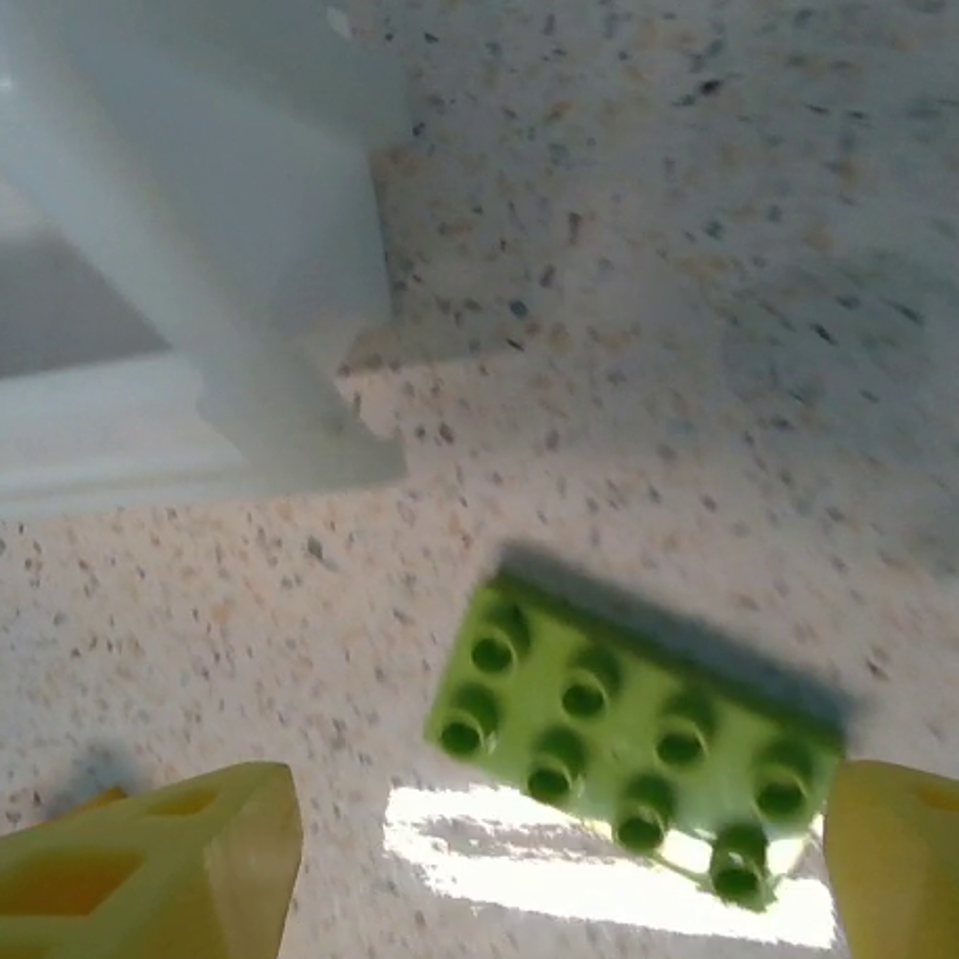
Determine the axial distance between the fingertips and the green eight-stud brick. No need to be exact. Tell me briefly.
About 30 millimeters, forward only.
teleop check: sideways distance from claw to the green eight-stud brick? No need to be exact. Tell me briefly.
It comes to 13 millimeters right.
